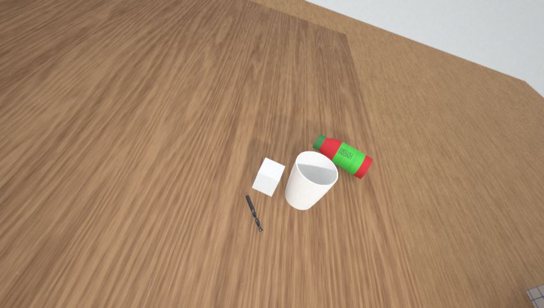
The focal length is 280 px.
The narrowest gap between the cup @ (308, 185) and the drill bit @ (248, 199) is 58 mm.
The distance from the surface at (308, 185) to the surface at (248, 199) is 94 mm.
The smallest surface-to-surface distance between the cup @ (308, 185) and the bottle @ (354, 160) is 77 mm.
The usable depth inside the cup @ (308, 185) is 69 mm.
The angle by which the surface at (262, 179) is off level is 90 deg.
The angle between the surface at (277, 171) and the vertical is 90 deg.
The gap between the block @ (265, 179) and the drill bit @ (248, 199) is 19 mm.
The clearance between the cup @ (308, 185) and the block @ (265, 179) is 12 mm.
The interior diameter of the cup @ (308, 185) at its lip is 63 mm.
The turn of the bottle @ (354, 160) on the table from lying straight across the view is 27 deg.
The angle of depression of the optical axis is 43 deg.
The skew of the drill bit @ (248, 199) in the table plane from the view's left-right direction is 67 deg.
